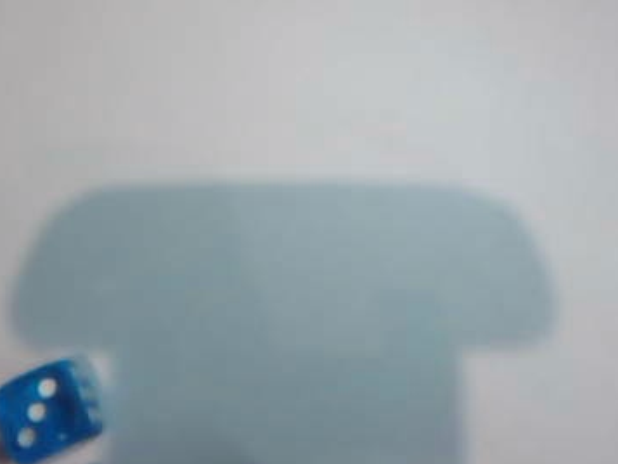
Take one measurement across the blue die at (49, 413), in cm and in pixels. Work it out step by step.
Actual size ~ 1.2 cm
Edge pixels: (30, 370), (65, 448)
Apparent size = sqrt((65 - 30)**2 + (448 - 370)**2) = 85 px
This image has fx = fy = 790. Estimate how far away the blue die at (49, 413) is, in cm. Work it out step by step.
Depth = focal length * actual size / apparent size = 790 * 1.2 / 85 = 11.2 cm
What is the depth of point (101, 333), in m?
0.124
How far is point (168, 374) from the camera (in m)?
0.122
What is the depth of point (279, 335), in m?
0.124
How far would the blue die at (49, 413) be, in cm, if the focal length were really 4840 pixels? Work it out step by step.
Depth = focal length * actual size / apparent size = 4840 * 1.2 / 85 = 68.3 cm
